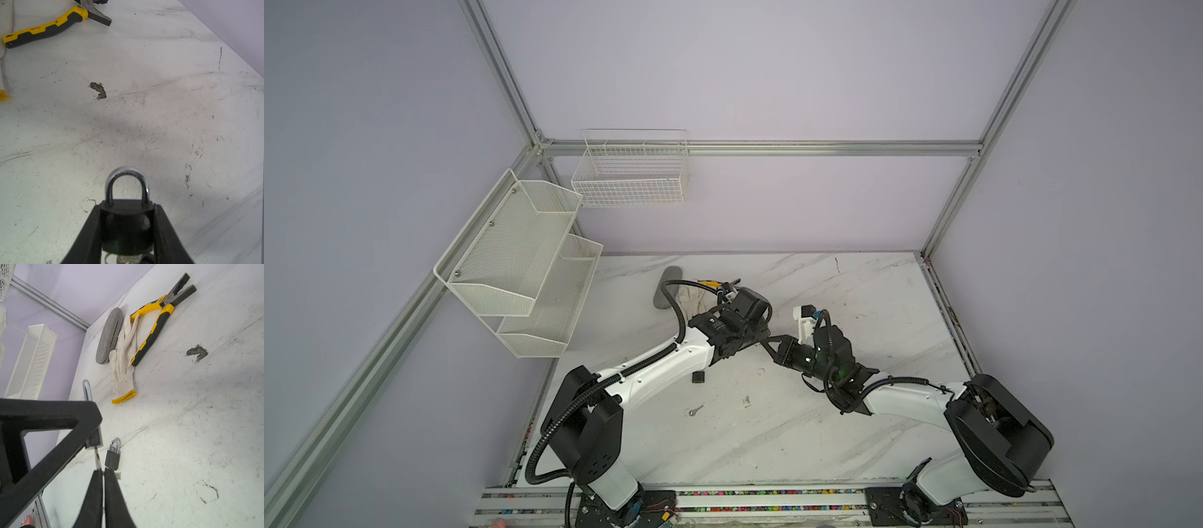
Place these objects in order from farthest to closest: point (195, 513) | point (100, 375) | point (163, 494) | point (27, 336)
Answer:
point (27, 336) > point (100, 375) > point (163, 494) > point (195, 513)

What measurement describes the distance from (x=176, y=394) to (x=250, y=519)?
14.2cm

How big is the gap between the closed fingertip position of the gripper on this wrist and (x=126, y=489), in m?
0.20

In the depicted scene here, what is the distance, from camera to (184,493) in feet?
0.66

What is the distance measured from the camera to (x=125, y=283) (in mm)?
487

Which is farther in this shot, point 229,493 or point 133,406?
point 133,406

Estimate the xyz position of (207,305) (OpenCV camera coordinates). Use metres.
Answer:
(0.112, -0.130, 0.252)

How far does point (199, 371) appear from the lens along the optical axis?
0.23 m

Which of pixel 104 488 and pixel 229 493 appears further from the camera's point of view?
pixel 229 493

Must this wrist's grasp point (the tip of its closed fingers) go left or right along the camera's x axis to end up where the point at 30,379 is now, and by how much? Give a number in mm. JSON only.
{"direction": "left", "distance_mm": 301}

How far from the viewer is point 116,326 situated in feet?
1.36

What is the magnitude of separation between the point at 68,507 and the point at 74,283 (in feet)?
2.22

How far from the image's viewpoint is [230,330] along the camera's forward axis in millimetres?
218

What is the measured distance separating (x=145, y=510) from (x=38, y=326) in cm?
56.1

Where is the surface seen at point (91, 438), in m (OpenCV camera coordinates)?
(-0.026, 0.026, 0.092)

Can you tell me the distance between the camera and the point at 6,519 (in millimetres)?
53

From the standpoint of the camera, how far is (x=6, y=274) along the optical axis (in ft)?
1.21

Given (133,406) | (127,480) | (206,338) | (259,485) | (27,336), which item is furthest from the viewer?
(27,336)

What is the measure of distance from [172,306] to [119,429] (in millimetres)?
242

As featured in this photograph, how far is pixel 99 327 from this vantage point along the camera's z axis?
0.56 meters

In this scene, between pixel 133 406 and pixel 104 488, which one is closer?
pixel 104 488

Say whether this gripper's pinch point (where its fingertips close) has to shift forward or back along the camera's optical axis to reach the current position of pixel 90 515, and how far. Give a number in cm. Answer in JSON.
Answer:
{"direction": "back", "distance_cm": 3.4}

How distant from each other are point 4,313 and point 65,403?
1.769 ft

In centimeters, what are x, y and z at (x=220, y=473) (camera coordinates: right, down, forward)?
(9.1, 7.6, 18.3)

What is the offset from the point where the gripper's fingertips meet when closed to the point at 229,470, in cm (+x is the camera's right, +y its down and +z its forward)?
(11.7, 2.3, 8.5)

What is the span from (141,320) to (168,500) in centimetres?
33.9

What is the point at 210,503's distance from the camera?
180 millimetres
